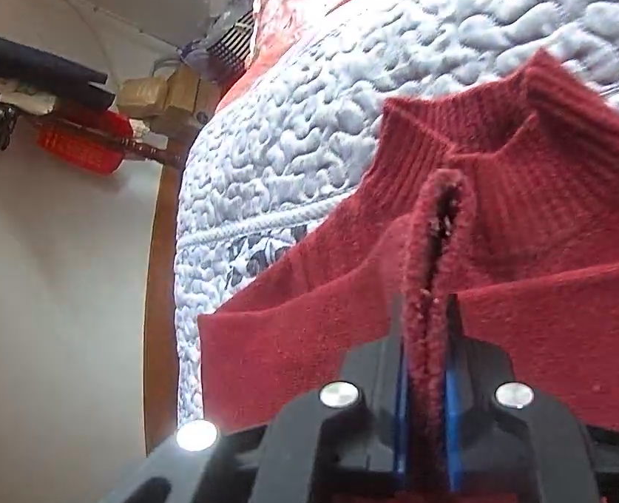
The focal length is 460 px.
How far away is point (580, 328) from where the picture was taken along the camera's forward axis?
0.17 m

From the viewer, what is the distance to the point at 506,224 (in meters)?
0.21

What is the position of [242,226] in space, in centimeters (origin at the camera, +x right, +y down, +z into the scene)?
(-6.5, -2.3, 43.8)

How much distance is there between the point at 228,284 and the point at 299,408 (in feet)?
1.21

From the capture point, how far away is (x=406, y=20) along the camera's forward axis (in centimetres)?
26.8

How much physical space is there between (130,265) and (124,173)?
0.48m

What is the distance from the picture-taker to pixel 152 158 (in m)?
2.13

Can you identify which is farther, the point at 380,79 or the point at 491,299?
the point at 380,79

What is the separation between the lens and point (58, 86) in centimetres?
160.8

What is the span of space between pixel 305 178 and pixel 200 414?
31.0 centimetres

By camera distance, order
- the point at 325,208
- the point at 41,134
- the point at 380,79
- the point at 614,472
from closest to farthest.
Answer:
1. the point at 614,472
2. the point at 380,79
3. the point at 325,208
4. the point at 41,134

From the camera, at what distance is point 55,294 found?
200.6 cm

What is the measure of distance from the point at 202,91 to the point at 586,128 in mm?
2429

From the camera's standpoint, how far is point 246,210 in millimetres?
436

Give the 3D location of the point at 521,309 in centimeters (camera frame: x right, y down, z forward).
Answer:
(10.1, 3.0, 20.1)

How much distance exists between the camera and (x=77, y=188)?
2.10 m

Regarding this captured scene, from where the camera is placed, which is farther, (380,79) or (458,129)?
(380,79)

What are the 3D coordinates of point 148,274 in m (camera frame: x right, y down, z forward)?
(-0.878, 0.140, 2.349)

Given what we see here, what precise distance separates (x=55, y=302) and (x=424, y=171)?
223.5cm

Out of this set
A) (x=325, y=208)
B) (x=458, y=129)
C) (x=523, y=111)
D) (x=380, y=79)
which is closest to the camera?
(x=523, y=111)

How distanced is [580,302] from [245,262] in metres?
0.31

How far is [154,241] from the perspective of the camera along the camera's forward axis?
7.843ft
